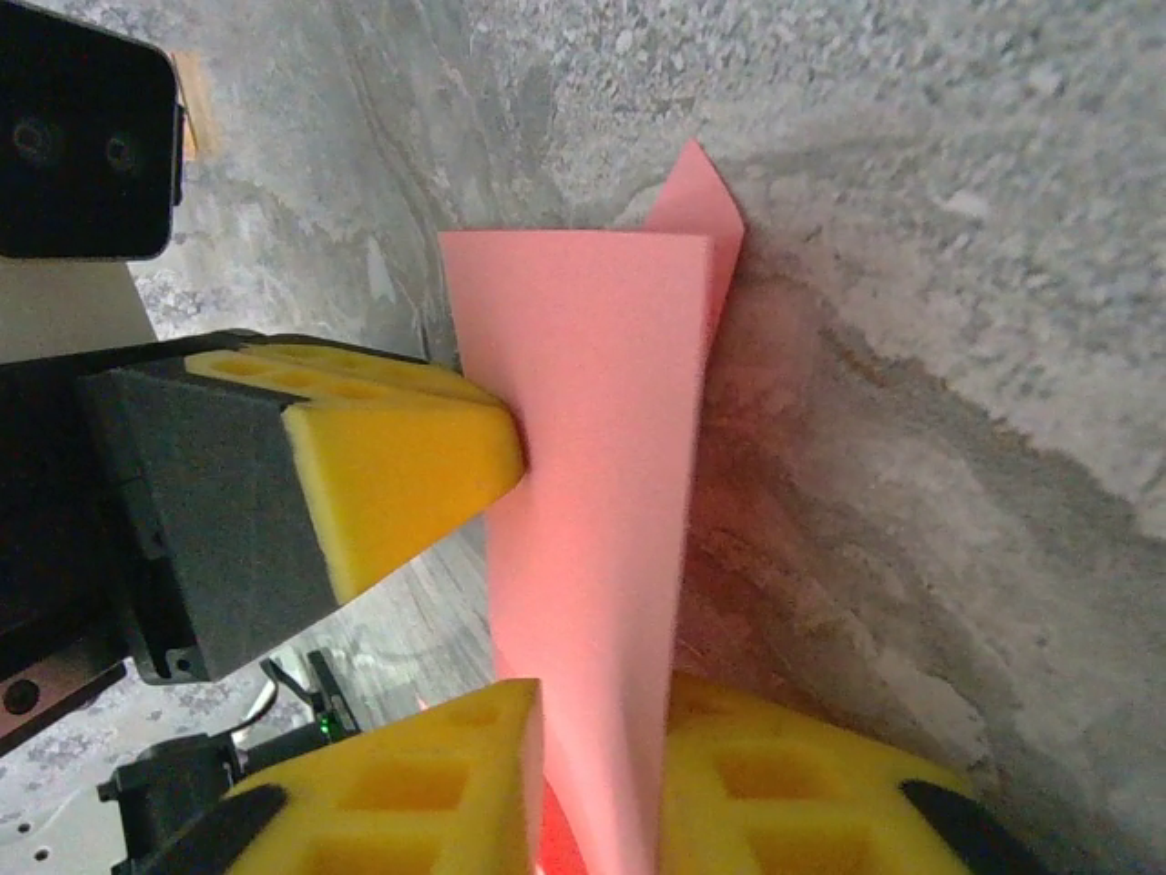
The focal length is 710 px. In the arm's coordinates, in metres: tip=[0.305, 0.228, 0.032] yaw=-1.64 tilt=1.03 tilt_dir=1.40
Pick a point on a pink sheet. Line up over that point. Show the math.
Pink sheet: at (585, 327)
Where the gripper would land: (620, 695)
Gap right in the image ≈ -0.011 m
Gap up in the image ≈ 0.047 m
Image right, in the arm's axes = (cos(yaw), sin(yaw)) = (cos(-1.64), sin(-1.64)) = (-0.069, -0.998)
Image up, in the arm's axes = (-sin(yaw), cos(yaw)) = (0.998, -0.069)
Move = gap right · image right + gap up · image up = -0.011 · (-0.069, -0.998) + 0.047 · (0.998, -0.069) = (0.048, 0.008) m
Goal = tip + move = (0.305, 0.228) + (0.048, 0.008) = (0.353, 0.236) m
Distance to move = √(0.048² + 0.008²) = 0.049 m
Lined up before moving (within 0.02 m)? 0.049 ≥ 0.02, so no
